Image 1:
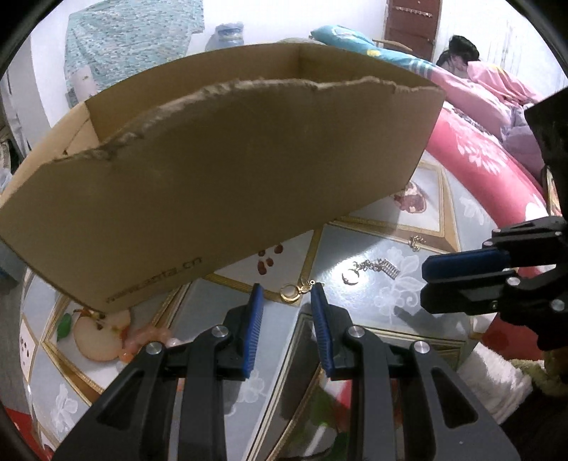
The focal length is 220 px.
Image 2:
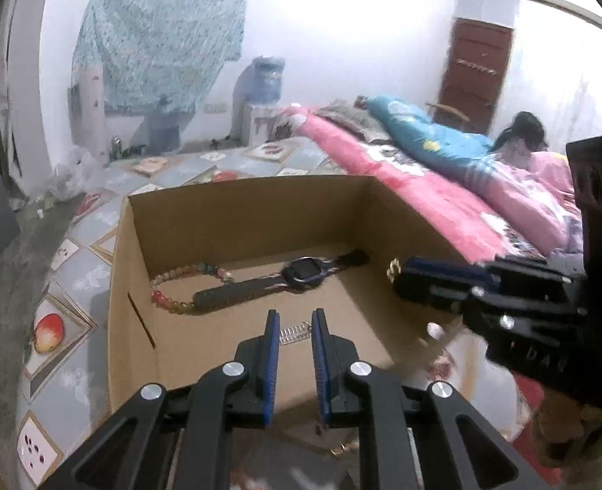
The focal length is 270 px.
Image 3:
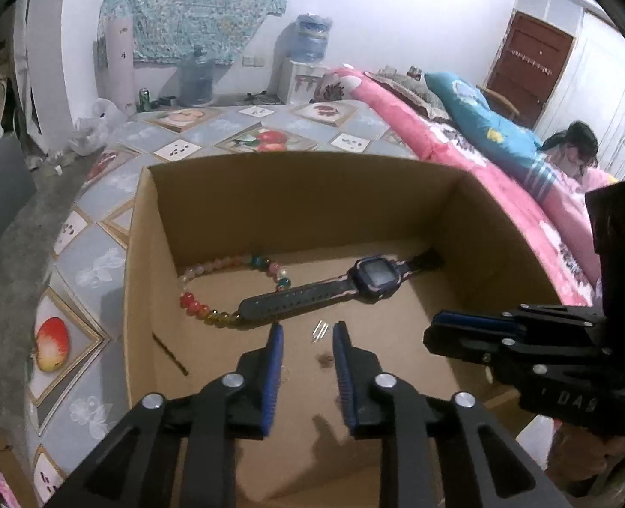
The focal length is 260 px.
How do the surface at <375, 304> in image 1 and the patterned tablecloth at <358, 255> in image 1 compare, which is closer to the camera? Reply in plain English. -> The surface at <375, 304> in image 1, by the look of it.
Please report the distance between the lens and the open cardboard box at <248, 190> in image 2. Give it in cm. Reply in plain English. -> Close to 27.8 cm.
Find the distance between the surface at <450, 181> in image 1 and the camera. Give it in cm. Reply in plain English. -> Estimated at 20.2 cm.
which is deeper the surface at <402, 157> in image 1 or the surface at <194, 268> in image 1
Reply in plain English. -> That would be the surface at <402, 157> in image 1.
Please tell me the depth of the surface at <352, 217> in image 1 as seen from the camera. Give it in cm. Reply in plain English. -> The surface at <352, 217> in image 1 sits about 17.2 cm away.
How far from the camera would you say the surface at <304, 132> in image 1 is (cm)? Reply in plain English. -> 8.8 cm, roughly.
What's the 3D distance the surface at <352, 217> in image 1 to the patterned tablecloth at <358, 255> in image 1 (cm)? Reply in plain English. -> Straight line: 3.7 cm.
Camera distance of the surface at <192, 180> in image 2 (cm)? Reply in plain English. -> Roughly 48.4 cm from the viewpoint.
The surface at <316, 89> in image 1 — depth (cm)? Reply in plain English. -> Maybe 7.1 cm.
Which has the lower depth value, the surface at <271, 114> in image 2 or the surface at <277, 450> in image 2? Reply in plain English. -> The surface at <277, 450> in image 2.
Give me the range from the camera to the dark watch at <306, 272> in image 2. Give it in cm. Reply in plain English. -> Roughly 31.5 cm.
